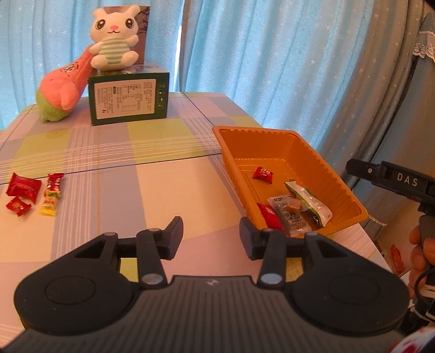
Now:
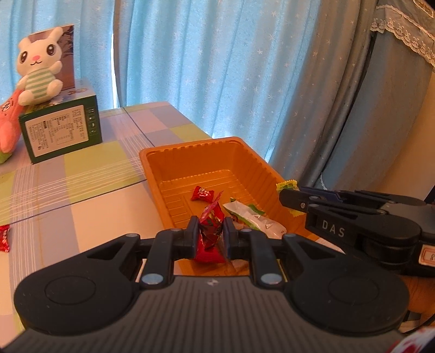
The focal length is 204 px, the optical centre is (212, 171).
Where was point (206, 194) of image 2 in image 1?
[267, 174]
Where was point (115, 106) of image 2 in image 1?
[175, 90]
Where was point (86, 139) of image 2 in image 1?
[152, 112]
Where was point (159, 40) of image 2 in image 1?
[223, 36]
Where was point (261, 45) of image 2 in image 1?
[315, 55]
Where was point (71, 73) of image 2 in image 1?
[142, 50]
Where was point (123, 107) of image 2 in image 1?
[182, 92]
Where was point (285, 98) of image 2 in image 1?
[330, 108]
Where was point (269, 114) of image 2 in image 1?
[314, 122]
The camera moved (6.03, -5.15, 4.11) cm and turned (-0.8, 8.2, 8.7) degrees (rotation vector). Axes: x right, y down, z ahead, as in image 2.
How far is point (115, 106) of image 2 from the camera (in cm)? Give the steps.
Match in image 1: (175, 90)
Lens distortion: too large to triangulate
Estimated depth ≈ 67.0 cm
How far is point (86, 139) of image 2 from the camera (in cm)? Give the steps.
Match in image 1: (152, 112)
Lens distortion: too large to triangulate
Estimated depth ≈ 42.5 cm
